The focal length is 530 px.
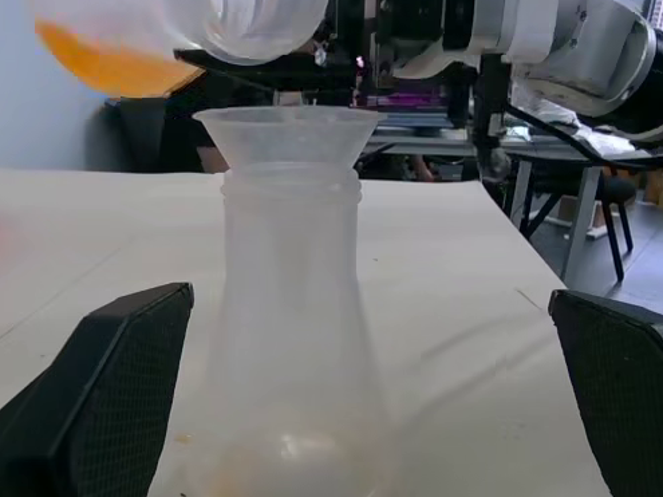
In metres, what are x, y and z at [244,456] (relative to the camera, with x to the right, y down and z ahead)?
(-0.038, 0.091, 0.225)

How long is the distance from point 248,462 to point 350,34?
0.590 ft

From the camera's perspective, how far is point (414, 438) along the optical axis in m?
0.24

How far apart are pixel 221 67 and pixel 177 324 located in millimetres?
135

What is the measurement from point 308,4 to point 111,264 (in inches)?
13.54

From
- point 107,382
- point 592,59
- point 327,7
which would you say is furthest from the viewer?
point 592,59

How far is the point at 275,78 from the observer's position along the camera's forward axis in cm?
20.9

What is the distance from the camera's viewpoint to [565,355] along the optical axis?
0.10m

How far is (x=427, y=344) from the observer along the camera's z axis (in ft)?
1.09

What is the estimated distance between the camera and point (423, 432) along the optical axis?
248 mm

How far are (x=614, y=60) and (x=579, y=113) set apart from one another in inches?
1.43

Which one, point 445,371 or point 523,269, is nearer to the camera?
point 445,371

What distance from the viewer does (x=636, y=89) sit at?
286 millimetres

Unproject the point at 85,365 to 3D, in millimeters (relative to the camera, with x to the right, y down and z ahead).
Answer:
(-30, 14, 64)

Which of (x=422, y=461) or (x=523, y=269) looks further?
(x=523, y=269)

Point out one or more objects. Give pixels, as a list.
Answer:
- bottle [288,350]
- funnel [288,134]

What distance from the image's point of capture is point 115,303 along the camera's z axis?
0.08 m

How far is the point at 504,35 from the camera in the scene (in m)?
0.21
